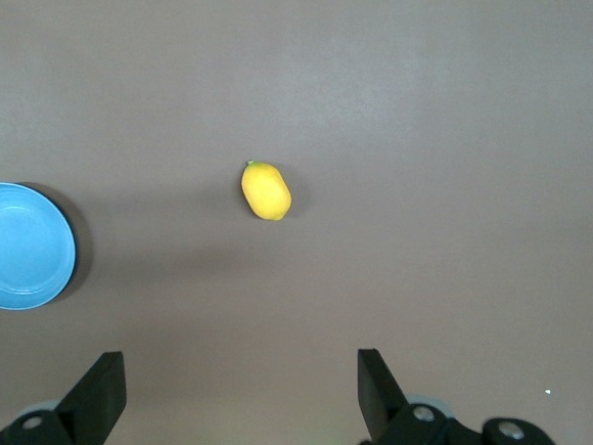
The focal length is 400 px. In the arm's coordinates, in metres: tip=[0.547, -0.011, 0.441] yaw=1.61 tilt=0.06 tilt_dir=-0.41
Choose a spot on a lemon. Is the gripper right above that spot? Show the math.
Lemon: at (267, 193)
Spot straight below the gripper: (264, 206)
Offset right in the picture ≈ 0.004 m
Offset up in the picture ≈ 0.018 m
Picture right, in the arm's axes = (cos(yaw), sin(yaw)) = (cos(1.61), sin(1.61)) = (-0.039, 0.999)
Picture up, in the arm's axes = (-sin(yaw), cos(yaw)) = (-0.999, -0.039)
Move = offset right · picture right + offset up · picture up = 0.004 · (-0.039, 0.999) + 0.018 · (-0.999, -0.039) = (-0.018, 0.003) m
Goal = tip + move = (0.547, -0.011) + (-0.018, 0.003) = (0.529, -0.008) m
Distance to move = √((-0.018)² + 0.003²) = 0.018 m
Lined up (within 0.02 m)? 0.018 < 0.02, so yes
